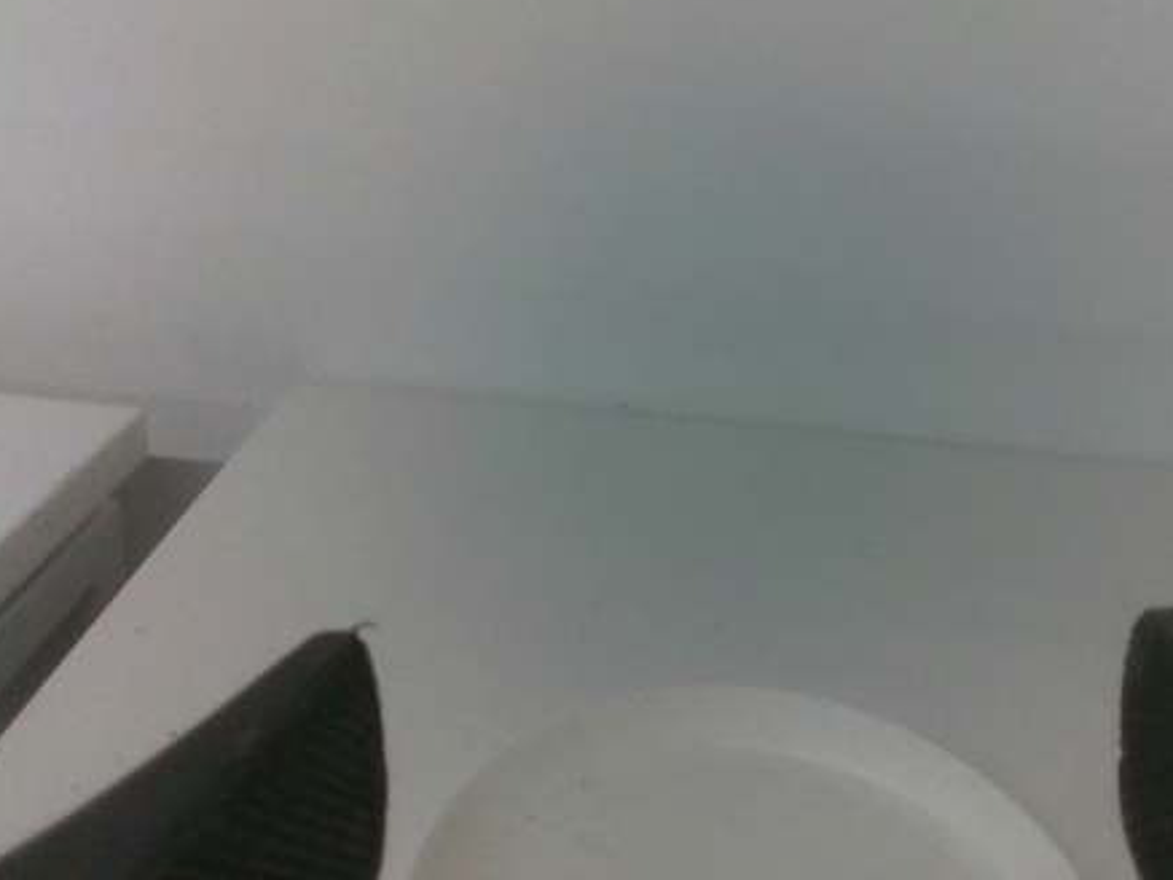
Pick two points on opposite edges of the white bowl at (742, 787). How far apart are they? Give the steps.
Physical size ≈ 16.7 cm
Edge pixels: (465, 783), (994, 783)
Size in pixels = 994 − 465 = 529 px
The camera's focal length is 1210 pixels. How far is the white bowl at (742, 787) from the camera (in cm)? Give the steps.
Distance = focal length × physical size / size in pixels = 1210 × 16.7 / 529 = 38.2 cm
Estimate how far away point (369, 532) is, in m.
0.521
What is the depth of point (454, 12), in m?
0.578
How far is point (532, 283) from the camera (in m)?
0.633
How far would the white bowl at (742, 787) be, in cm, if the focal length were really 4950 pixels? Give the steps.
Distance = focal length × physical size / size in pixels = 4950 × 16.7 / 529 = 156.3 cm
